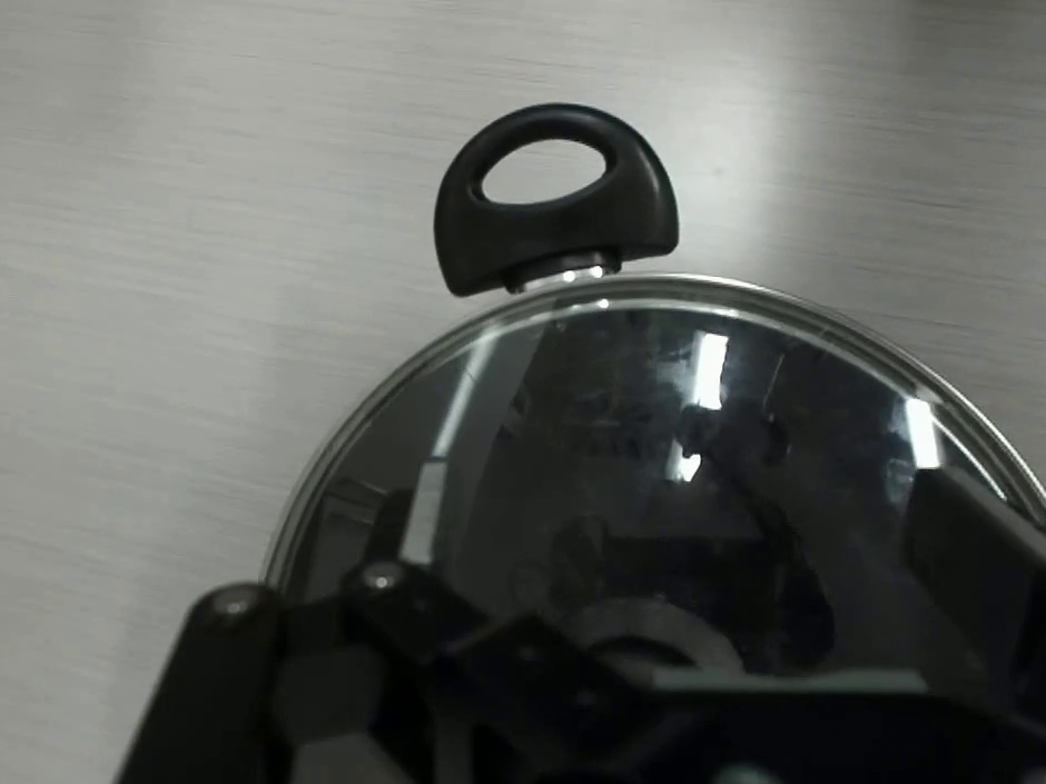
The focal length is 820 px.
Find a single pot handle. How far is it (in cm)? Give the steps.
Position in the image: (552, 234)
Edge pixels: (434, 217), (667, 173)
Span in pixels = √((667 − 434)² + (217 − 173)²) = 237 px
Actual span ≈ 8.1 cm
Distance from the camera = focal length × actual span ÷ span in pixels = 820 × 8.1 ÷ 237 = 28.0 cm
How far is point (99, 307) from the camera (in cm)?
42.3
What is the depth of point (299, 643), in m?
0.11
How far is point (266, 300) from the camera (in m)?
0.41
